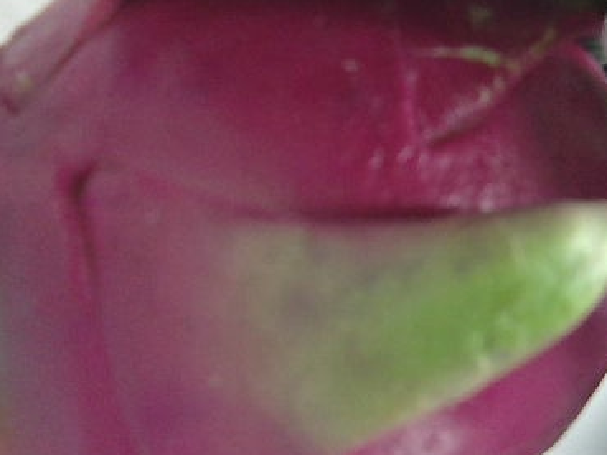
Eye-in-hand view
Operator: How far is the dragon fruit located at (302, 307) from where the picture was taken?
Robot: ~88 mm.
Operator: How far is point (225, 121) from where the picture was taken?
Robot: ~89 mm.
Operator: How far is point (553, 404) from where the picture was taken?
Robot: ~97 mm.
